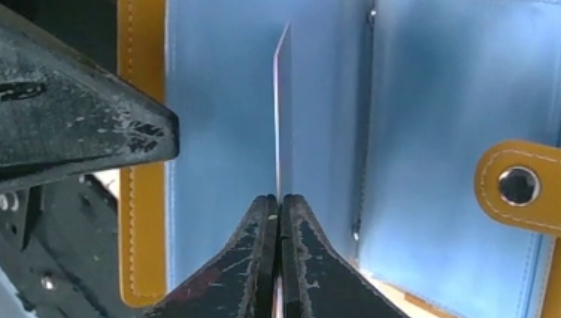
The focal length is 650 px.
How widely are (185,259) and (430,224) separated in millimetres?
70

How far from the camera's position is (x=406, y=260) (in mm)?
195

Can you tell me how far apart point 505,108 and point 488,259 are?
0.137ft

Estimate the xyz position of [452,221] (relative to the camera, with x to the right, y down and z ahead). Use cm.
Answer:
(4.9, 1.7, 18.2)

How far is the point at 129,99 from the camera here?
15.6cm

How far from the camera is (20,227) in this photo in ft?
1.277

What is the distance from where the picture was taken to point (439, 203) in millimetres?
184

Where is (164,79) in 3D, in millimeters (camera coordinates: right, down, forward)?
(-31, -21, 174)

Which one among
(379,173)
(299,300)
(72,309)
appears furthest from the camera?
(72,309)

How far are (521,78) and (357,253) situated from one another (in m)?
0.077

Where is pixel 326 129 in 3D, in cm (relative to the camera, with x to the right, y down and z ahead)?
(1.3, -0.8, 17.9)

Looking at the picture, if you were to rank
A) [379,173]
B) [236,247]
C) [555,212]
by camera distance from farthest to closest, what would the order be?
1. [379,173]
2. [555,212]
3. [236,247]

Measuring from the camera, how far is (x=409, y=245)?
194 millimetres

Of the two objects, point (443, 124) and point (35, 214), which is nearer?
point (443, 124)

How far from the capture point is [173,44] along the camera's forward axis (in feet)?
0.549

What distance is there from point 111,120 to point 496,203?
0.096 meters

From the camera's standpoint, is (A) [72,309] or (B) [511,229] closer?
(B) [511,229]

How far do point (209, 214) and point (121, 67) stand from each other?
4.8cm

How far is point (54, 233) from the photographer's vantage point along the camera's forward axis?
0.377 meters

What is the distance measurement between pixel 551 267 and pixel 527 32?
0.200ft

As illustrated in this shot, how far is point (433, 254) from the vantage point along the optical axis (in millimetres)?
189

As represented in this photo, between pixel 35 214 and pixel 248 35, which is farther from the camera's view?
pixel 35 214

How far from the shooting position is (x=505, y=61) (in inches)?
6.47
